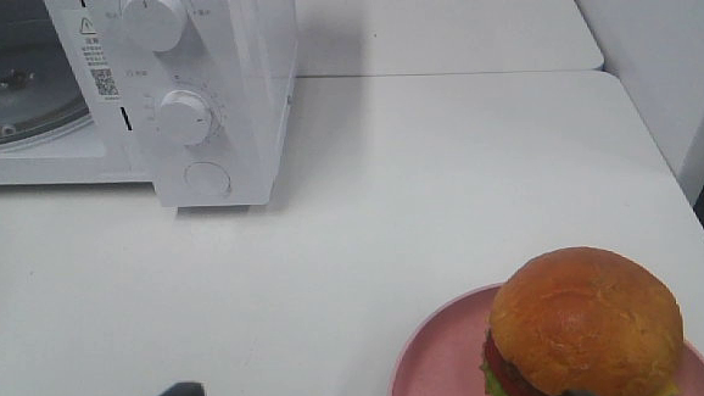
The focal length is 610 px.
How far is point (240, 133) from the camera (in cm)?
45.8
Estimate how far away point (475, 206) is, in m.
0.530
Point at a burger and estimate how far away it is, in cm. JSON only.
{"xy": [584, 347], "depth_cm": 32.3}
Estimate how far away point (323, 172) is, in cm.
56.6
